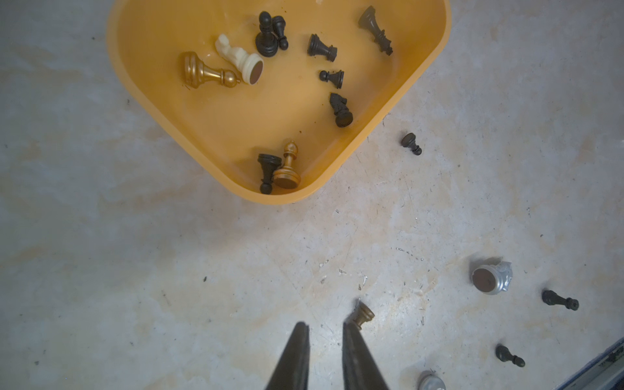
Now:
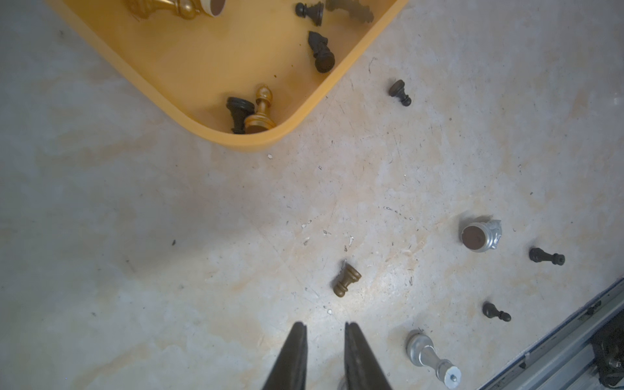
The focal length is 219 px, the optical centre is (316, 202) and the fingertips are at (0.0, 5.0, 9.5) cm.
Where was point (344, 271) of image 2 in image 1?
[358, 310]
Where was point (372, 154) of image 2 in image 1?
[386, 199]
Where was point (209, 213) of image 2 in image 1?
[237, 252]
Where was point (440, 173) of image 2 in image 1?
[450, 216]
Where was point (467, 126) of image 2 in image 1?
[475, 172]
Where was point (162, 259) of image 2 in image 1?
[194, 294]
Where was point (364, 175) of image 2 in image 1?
[377, 218]
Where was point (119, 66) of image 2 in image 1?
[170, 131]
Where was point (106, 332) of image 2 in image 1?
[141, 361]
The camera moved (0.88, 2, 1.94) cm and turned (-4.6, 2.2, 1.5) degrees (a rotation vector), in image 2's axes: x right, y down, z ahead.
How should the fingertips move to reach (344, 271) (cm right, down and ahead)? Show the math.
Match in image 1: (358, 310)
Lens distortion: small, but non-square pixels can throw off triangulation
Estimated depth: about 20.0 cm
Right of the camera: about 2.5 cm
Down from the camera: about 5.9 cm
From the fingertips = (right, down, depth) - fingertips = (2.5, 5.9, 20.0) - (0.0, 5.0, 9.5) = (2.5, 0.9, 10.5) cm
Is that point where the fingertips would close? no
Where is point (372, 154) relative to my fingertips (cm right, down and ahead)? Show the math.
Match in image 1: (386, 199)
Lens distortion: small, but non-square pixels can throw off triangulation
Estimated depth: about 21.5 cm
Right of the camera: about 5.5 cm
Down from the camera: about -4.4 cm
From the fingertips = (right, down, depth) - fingertips = (5.5, -4.4, 21.5) - (0.0, 5.0, 9.5) = (5.5, -9.4, 12.0) cm
Is that point where the fingertips would close? no
